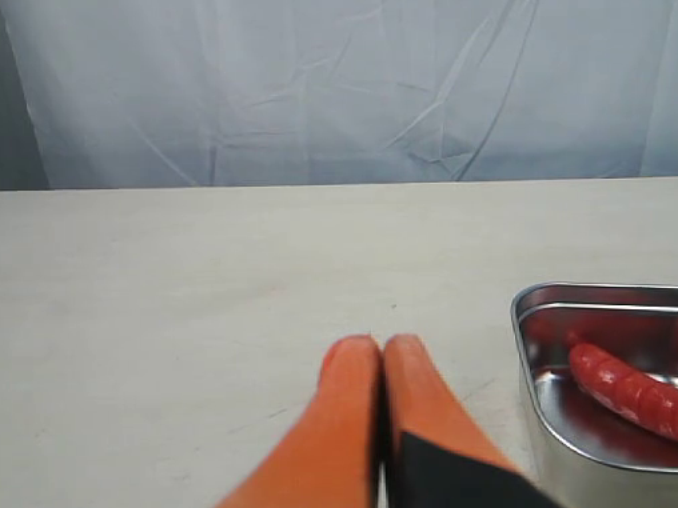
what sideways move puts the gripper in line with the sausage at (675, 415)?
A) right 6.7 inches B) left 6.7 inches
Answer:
A)
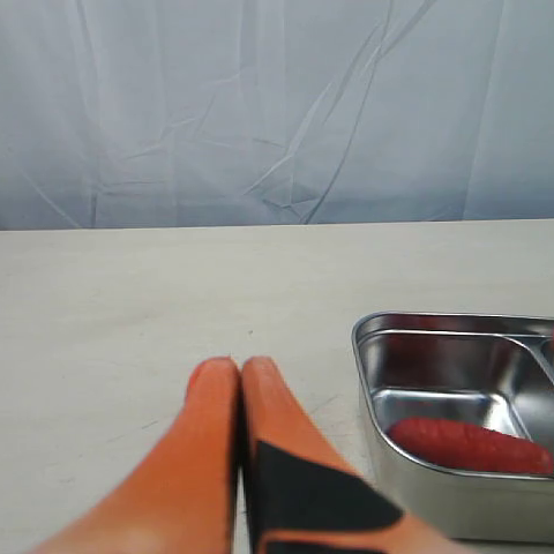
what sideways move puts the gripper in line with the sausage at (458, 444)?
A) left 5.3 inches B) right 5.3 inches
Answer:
B)
